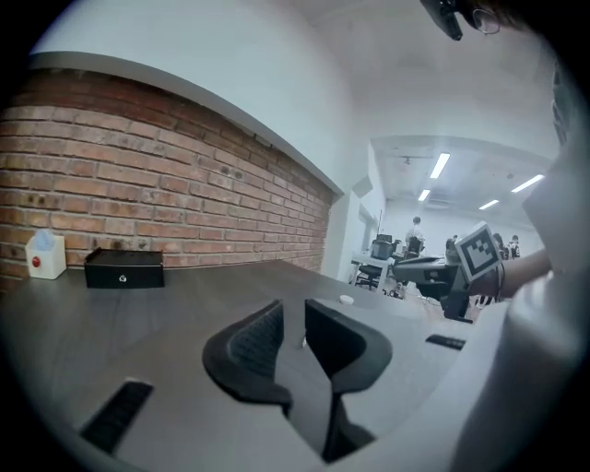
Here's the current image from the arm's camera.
### Depth comparison between the case seen at (347, 299) and the spot at (215, 215): which is farther?
[A] the spot at (215, 215)
[B] the case seen at (347, 299)
[A] the spot at (215, 215)

### Out of the spot at (396, 200) and the brick wall seen at (165, 194), which is closer in?
[A] the brick wall seen at (165, 194)
[B] the spot at (396, 200)
[A] the brick wall seen at (165, 194)

### So how far away from us is the spot at (207, 227) in this picture?
[A] 0.111 meters
[B] 0.551 meters
[C] 0.322 meters
[D] 0.189 meters
[B] 0.551 meters

### Is the spot at (216, 312) nearer to the camera than the spot at (292, 289), or the other way round?
[A] the spot at (216, 312)
[B] the spot at (292, 289)
[A] the spot at (216, 312)

### Compute the depth of the spot at (394, 162) in camera coordinates.
[A] 4.713 meters
[B] 2.706 meters
[B] 2.706 meters

### Report the depth value at the spot at (242, 269).
[A] 1.282 meters
[B] 0.630 meters
[B] 0.630 meters

